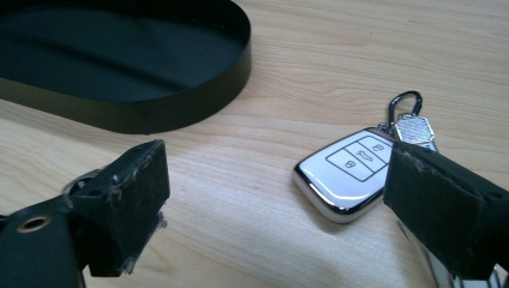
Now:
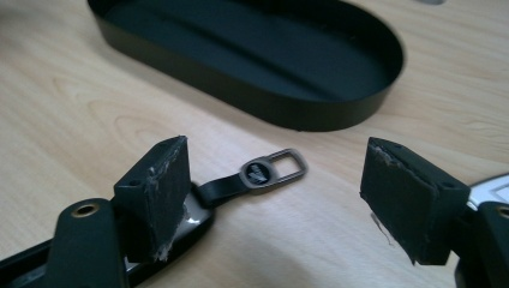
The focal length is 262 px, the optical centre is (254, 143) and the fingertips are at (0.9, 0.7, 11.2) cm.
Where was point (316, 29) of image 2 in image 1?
[186, 24]
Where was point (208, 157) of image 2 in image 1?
[41, 182]
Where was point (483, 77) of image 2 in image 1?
[350, 43]
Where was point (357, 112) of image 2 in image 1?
[207, 100]
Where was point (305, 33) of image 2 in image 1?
[174, 30]
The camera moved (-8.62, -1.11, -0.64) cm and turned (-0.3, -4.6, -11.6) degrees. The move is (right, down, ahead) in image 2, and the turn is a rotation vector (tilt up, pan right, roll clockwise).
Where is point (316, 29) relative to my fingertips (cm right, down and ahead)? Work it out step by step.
In image 1: (186, 24)
Lens distortion: small
Without the rotation = (186, 24) rotated by (0.3, 4.6, 11.6) degrees = (233, 15)
Disparity in x = 233 - 316 = -83 px
Pixels from centre = 233 - 254 = -21 px
Depth = (focal length · move right - pixels from centre · move ahead) / disparity = (262 · (-8.62) - (-21) · (-0.64)) / (-83) = (-2258.44 - 13.44) / (-83) = -2271.88 / (-83) = 27.4 cm
Right of the camera = (x - centre x) · depth / focal length = (316 - 254) · 27.4 / 262 = 6.5 cm
Down from the camera = (y - centre y) · depth / focal length = (29 - 143) · 27.4 / 262 = -11.9 cm
From the fingertips = (right, down, depth) - fingertips = (6.5, -11.9, 27.4) - (0.9, 0.7, 11.2) = (5.6, -12.6, 16.2) cm
Between the fingers? no
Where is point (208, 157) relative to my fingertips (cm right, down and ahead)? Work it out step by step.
In image 1: (41, 182)
Lens distortion: small
Without the rotation = (41, 182) rotated by (0.3, 4.6, 11.6) degrees = (71, 139)
Disparity in x = 71 - 208 = -137 px
Pixels from centre = 71 - 254 = -183 px
Depth = (focal length · move right - pixels from centre · move ahead) / disparity = (262 · (-8.62) - (-183) · (-0.64)) / (-137) = (-2258.44 - 117.12) / (-137) = -2375.56 / (-137) = 17.3 cm
Right of the camera = (x - centre x) · depth / focal length = (208 - 254) · 17.3 / 262 = -3.0 cm
Down from the camera = (y - centre y) · depth / focal length = (157 - 143) · 17.3 / 262 = 0.9 cm
From the fingertips = (right, down, depth) - fingertips = (-3.0, 0.9, 17.3) - (0.9, 0.7, 11.2) = (-3.9, 0.2, 6.1) cm
Between the fingers? no
